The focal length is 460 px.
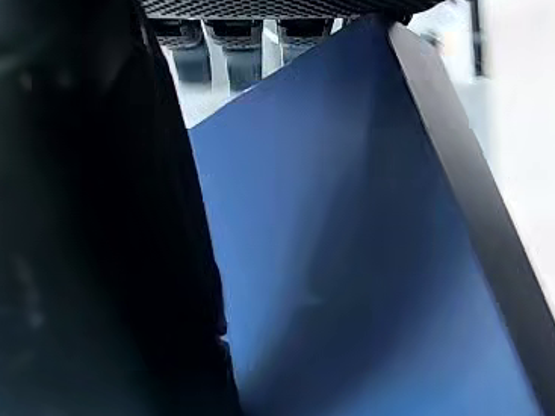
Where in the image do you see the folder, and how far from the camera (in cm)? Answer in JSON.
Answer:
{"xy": [398, 319], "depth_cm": 7.6}

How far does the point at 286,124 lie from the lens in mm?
86

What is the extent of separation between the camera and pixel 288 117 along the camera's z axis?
0.09 metres

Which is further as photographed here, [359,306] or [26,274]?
[359,306]

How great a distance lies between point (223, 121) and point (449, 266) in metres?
0.05

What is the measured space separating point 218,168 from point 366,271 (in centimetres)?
3.5

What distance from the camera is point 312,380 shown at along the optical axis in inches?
3.24

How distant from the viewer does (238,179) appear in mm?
89

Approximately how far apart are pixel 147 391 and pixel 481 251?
0.175 feet

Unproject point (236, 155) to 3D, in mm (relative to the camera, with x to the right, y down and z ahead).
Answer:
(-8, -11, 90)

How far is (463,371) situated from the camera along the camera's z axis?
7.2 cm

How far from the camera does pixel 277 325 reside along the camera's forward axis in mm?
85

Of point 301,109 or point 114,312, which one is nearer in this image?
point 114,312

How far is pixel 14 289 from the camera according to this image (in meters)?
0.05

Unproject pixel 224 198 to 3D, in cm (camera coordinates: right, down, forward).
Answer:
(-1.1, -0.2, 9.0)

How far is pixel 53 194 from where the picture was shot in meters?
0.05
